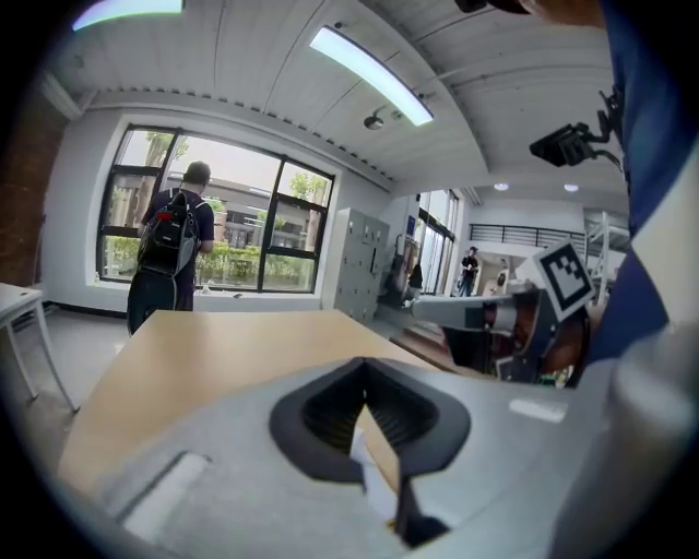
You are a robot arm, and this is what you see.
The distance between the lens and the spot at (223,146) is 1.55 m.
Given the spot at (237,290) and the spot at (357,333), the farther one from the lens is the spot at (237,290).
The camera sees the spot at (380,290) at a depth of 3.37 m.
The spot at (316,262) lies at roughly 2.76 m from the camera.
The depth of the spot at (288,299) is 2.30 m.
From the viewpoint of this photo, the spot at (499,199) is 5.22 m away.
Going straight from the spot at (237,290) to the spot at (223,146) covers 2.08 m.
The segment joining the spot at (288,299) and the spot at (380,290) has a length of 1.84 m.
